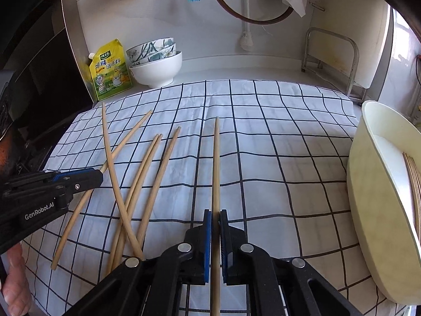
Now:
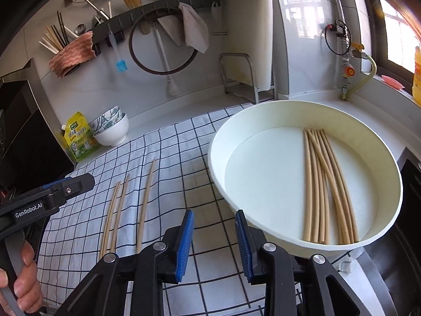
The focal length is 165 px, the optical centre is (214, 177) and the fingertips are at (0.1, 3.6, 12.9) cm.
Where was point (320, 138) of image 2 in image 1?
[413, 167]
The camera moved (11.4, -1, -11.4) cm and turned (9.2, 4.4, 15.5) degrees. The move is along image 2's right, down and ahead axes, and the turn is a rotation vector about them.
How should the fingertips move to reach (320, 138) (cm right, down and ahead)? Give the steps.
Match in image 1: (413, 167)
Lens distortion: too large to triangulate
Depth: about 25.7 cm
Right of the camera: about 20.0 cm
Down from the camera: about -7.4 cm
Offset = (right, down, depth) - fingertips = (20.0, -7.4, 25.7) - (0.1, 3.6, 12.9) = (19.9, -11.0, 12.8) cm
If I closed now, would that point be between the fingertips? no
